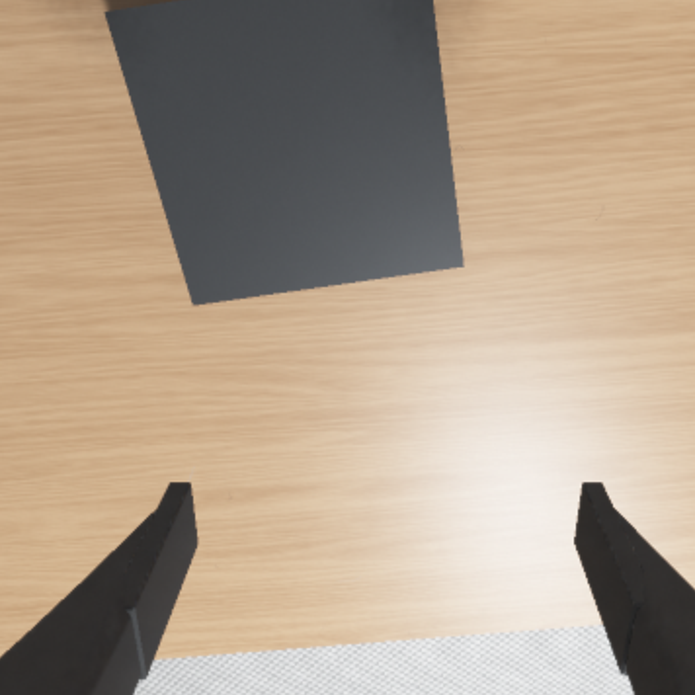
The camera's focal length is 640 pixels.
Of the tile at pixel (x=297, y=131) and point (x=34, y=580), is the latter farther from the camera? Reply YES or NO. YES.
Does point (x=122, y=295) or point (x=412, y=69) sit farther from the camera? Point (x=122, y=295).
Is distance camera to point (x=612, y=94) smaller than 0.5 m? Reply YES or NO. YES.
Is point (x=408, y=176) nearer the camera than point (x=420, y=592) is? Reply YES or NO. YES.
